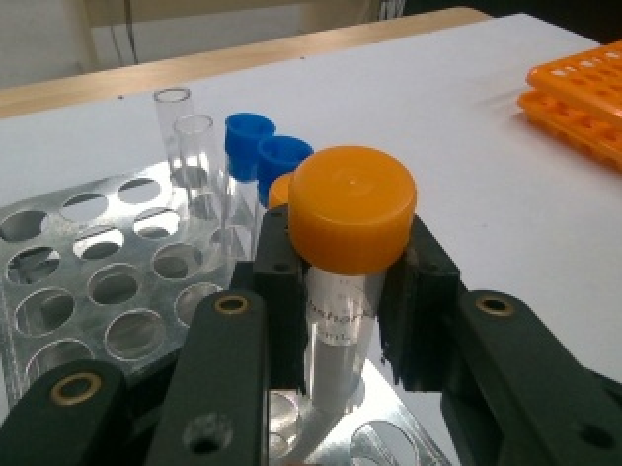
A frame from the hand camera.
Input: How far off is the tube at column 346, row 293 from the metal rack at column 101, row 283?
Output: roughly 10.1 cm
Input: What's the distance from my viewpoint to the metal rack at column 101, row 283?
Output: roughly 14.8 cm
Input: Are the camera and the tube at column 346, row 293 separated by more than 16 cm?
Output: no
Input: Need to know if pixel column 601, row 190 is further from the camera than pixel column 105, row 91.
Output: no
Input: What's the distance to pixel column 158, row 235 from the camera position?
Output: roughly 16.8 cm
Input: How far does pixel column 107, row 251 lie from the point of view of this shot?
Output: roughly 15.8 cm
